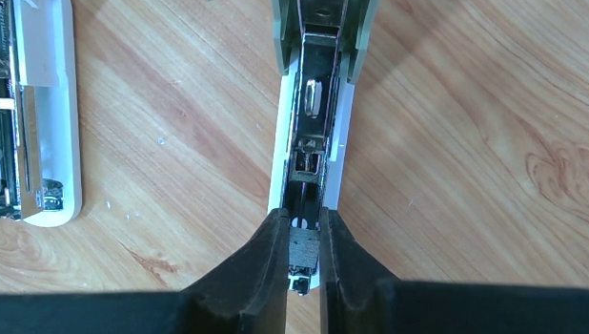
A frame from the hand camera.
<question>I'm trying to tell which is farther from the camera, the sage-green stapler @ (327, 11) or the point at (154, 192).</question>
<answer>the point at (154, 192)</answer>
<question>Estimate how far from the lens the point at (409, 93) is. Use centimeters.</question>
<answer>approximately 17.3 cm</answer>
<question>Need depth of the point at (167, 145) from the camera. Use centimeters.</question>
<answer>approximately 18.4 cm</answer>
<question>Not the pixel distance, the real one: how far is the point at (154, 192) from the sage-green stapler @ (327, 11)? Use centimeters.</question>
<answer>approximately 11.6 cm</answer>
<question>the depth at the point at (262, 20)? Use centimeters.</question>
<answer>approximately 17.1 cm</answer>
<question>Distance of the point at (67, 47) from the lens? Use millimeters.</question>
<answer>approximately 174 mm</answer>
